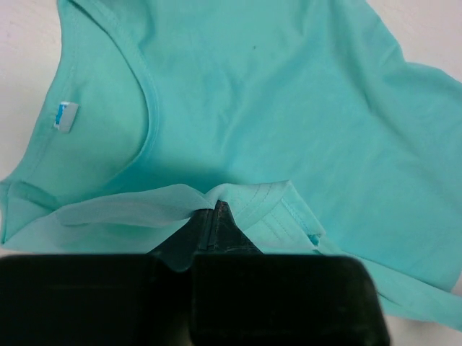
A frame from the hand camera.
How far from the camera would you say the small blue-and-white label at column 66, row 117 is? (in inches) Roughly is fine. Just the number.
9
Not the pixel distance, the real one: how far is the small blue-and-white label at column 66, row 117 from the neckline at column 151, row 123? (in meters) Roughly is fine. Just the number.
0.07
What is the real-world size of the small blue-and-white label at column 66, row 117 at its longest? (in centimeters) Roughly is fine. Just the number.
3
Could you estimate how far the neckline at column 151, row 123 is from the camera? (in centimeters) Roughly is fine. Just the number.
26
